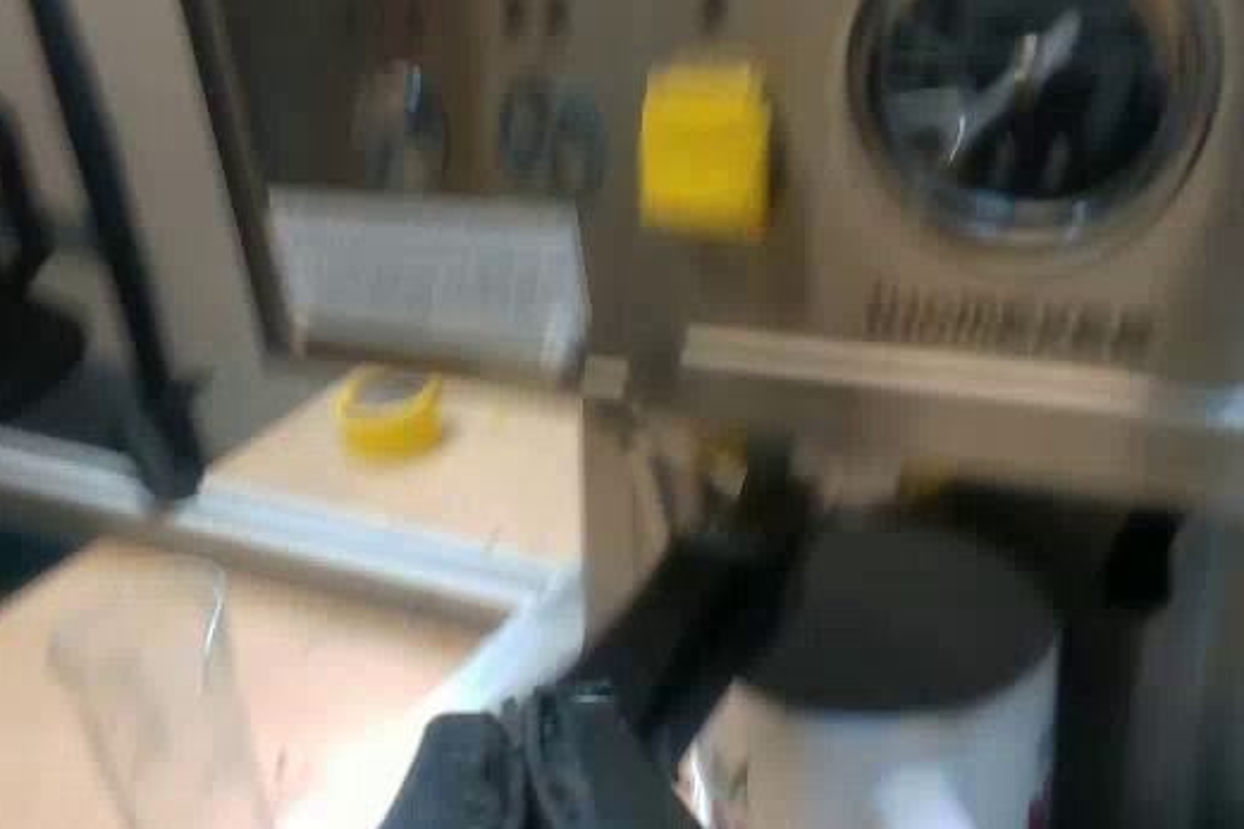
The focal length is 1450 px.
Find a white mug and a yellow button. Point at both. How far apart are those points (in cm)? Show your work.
White mug: pixel (891, 827), depth ≈ 29.1 cm
Yellow button: pixel (705, 127), depth ≈ 21.9 cm
Gap across the image ≈ 13.0 cm
Depth gap = 29.1 − 21.9 = 7.2 cm
Total distance = √(gap across the image² + depth gap²) = √(13.0² + 7.2²) = 14.9 cm
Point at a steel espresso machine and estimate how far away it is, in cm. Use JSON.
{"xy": [844, 180], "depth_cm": 21.6}
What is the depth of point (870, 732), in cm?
29.4
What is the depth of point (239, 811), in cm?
47.1
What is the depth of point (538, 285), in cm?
25.5
